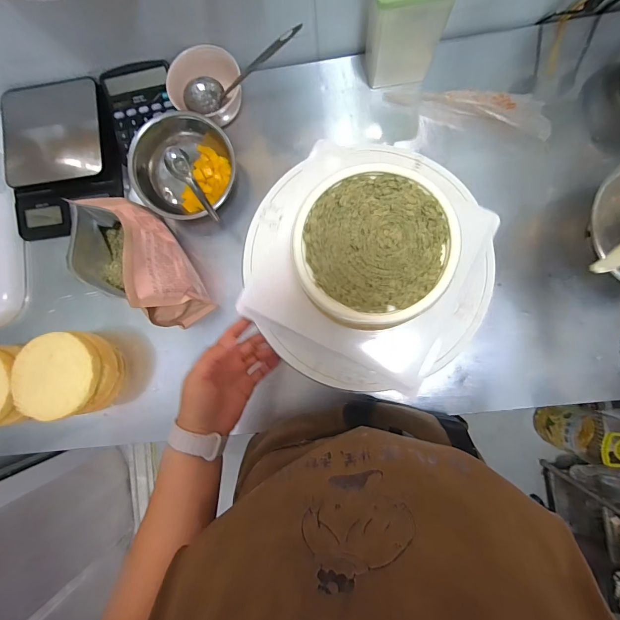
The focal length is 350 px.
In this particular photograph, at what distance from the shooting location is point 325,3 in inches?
19.51

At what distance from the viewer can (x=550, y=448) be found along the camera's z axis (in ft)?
4.184

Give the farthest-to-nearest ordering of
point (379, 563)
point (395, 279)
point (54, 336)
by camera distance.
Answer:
point (54, 336), point (395, 279), point (379, 563)

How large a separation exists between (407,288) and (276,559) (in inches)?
8.71

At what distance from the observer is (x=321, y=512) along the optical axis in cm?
23.2

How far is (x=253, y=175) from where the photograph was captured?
65.6cm

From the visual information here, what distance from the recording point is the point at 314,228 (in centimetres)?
31.1

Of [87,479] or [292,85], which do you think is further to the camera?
[87,479]

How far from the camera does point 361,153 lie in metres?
0.419

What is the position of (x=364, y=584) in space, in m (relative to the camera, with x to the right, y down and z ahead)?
(0.029, 0.145, 0.184)

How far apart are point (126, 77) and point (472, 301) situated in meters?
0.639

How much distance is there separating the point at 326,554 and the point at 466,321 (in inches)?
11.49

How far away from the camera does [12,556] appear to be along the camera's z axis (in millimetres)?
933

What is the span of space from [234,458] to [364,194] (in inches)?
20.48

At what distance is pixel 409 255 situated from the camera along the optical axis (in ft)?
1.005

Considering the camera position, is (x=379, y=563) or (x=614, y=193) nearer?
(x=379, y=563)

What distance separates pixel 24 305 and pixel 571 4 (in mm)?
1022

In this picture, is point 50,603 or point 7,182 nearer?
point 7,182

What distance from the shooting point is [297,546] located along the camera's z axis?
0.212 metres

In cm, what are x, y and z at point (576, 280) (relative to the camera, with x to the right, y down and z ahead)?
(40.1, -4.4, 52.6)

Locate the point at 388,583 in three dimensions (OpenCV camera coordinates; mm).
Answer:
(41, 142, 181)

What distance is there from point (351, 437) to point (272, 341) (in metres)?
0.153

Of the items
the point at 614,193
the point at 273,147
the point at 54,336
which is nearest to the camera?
the point at 614,193
